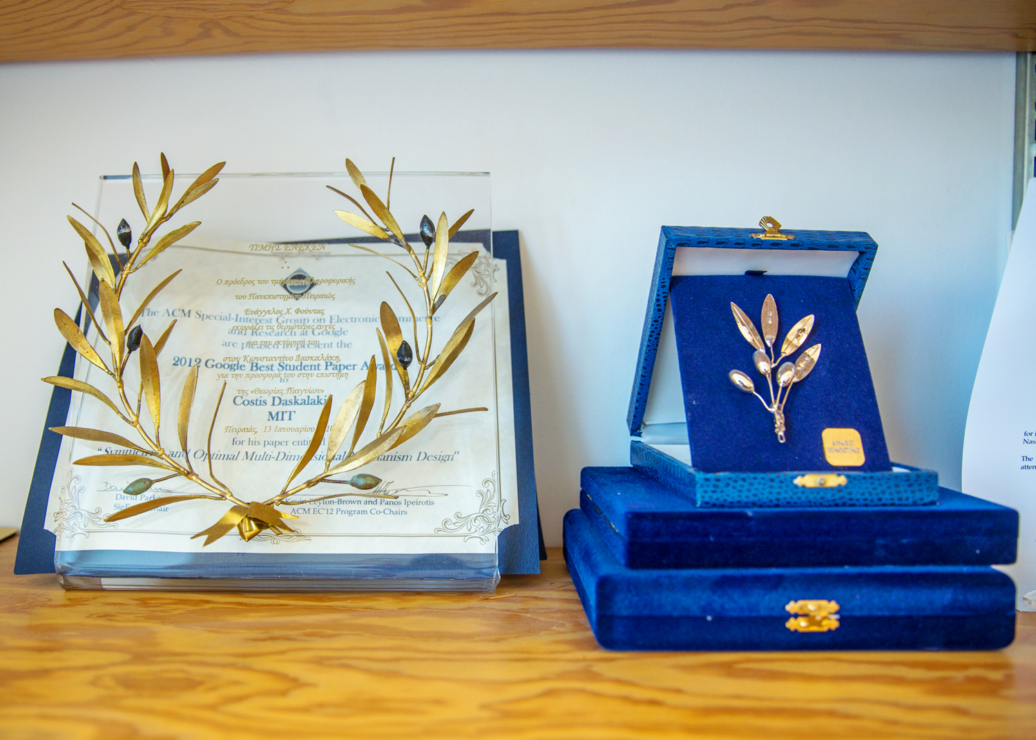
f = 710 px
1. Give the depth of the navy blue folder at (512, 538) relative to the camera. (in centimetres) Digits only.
43.0
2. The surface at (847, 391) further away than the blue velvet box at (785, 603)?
Yes
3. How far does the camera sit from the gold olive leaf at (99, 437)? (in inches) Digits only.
16.0
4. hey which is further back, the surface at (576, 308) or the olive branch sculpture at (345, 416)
surface at (576, 308)
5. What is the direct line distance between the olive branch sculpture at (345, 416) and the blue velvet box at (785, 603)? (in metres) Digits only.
0.253
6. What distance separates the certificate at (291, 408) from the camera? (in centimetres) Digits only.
43.8
